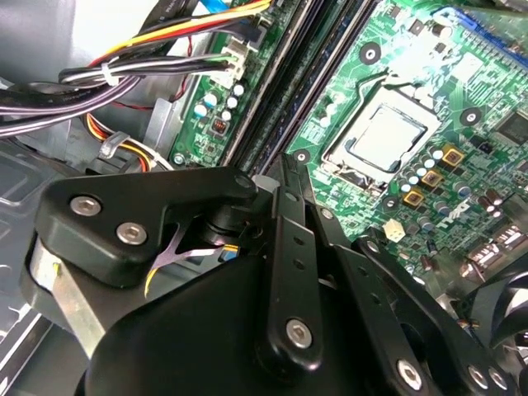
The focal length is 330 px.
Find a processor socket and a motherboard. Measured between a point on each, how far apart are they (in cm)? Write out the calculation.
Processor socket: at (380, 138), depth ≈ 20.5 cm
Motherboard: at (411, 140), depth ≈ 20.5 cm
Difference across the image ≈ 1.9 cm
Depth difference = 20.5 - 20.5 = 0.0 cm
Total distance = √(difference across the image² + depth difference²) = √(1.9² + 0.0²) = 1.9 cm
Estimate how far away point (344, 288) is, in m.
0.090
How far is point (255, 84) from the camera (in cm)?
19.3
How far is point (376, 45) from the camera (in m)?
0.180
